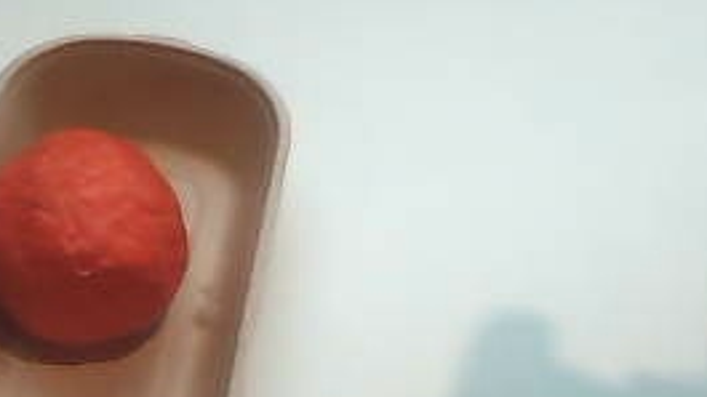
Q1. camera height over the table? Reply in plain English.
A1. It's 422mm up.

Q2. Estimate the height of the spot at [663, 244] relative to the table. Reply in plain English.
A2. Its height is 0mm.

